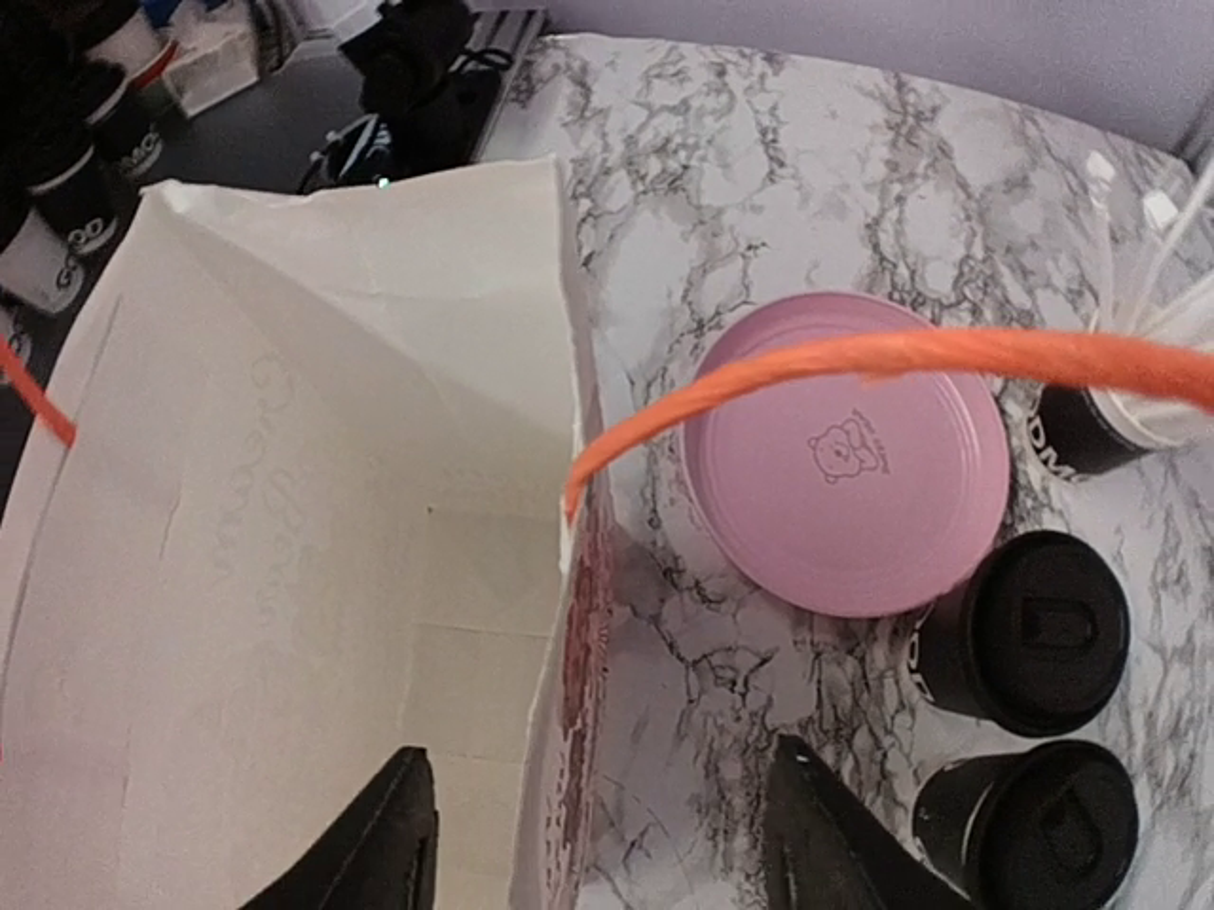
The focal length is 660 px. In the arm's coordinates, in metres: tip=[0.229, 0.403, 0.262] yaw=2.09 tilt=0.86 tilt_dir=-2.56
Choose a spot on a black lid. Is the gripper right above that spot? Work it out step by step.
Black lid: at (1055, 825)
Where the gripper would land: (630, 732)
Gap right in the picture: about 0.172 m
Gap up in the picture: about -0.056 m
Picture right, in the arm's axes = (cos(yaw), sin(yaw)) = (cos(2.09), sin(2.09)) = (-0.496, 0.868)
Picture up, in the arm's axes = (-sin(yaw), cos(yaw)) = (-0.868, -0.496)
Move = gap right * picture right + gap up * picture up = 0.172 * (-0.496, 0.868) + (-0.056) * (-0.868, -0.496) = (-0.037, 0.177) m
Target = tip + move = (0.229, 0.403) + (-0.037, 0.177) = (0.192, 0.580) m
Distance to move = sqrt((-0.037)^2 + 0.177^2) = 0.181 m
Lined up (within 0.02 m)? 0.181 >= 0.02, so no
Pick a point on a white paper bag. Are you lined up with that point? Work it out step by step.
White paper bag: at (289, 569)
Where the gripper would land: (630, 732)
Gap right in the picture: about -0.118 m
Gap up in the picture: about 0.057 m
Picture right, in the arm's axes = (cos(yaw), sin(yaw)) = (cos(2.09), sin(2.09)) = (-0.496, 0.868)
Picture up, in the arm's axes = (-sin(yaw), cos(yaw)) = (-0.868, -0.496)
Move = gap right * picture right + gap up * picture up = -0.118 * (-0.496, 0.868) + 0.057 * (-0.868, -0.496) = (0.009, -0.131) m
Target = tip + move = (0.229, 0.403) + (0.009, -0.131) = (0.238, 0.272) m
Distance to move = sqrt(0.009^2 + (-0.131)^2) = 0.131 m
Lined up (within 0.02 m)? 0.131 >= 0.02, so no
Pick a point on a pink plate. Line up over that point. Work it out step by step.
Pink plate: at (854, 493)
Where the gripper would land: (630, 732)
Gap right in the picture: about 0.133 m
Gap up in the picture: about 0.126 m
Picture right, in the arm's axes = (cos(yaw), sin(yaw)) = (cos(2.09), sin(2.09)) = (-0.496, 0.868)
Picture up, in the arm's axes = (-sin(yaw), cos(yaw)) = (-0.868, -0.496)
Move = gap right * picture right + gap up * picture up = 0.133 * (-0.496, 0.868) + 0.126 * (-0.868, -0.496) = (-0.175, 0.053) m
Target = tip + move = (0.229, 0.403) + (-0.175, 0.053) = (0.054, 0.456) m
Distance to move = sqrt((-0.175)^2 + 0.053^2) = 0.183 m
Already lined up (within 0.02 m)? 0.183 >= 0.02, so no
